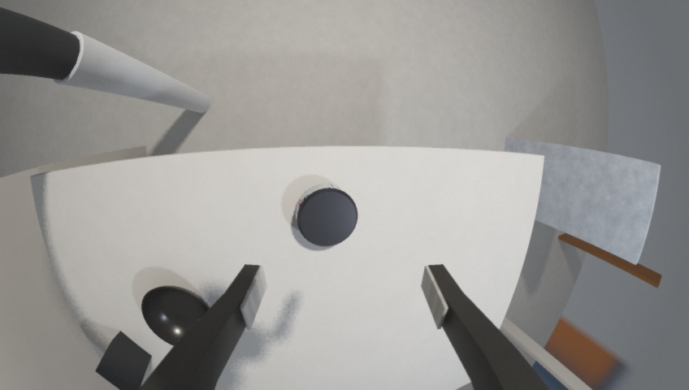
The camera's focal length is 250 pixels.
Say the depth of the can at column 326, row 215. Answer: Around 337 mm
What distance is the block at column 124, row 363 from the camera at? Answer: Around 272 mm
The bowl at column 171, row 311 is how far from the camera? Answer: Around 338 mm
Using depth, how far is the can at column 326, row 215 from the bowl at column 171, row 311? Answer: Around 330 mm
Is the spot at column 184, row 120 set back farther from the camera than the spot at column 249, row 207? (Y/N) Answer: Y
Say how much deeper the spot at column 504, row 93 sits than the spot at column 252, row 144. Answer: Around 316 mm
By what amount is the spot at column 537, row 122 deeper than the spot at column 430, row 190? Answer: Around 1198 mm
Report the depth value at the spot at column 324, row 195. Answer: Around 330 mm
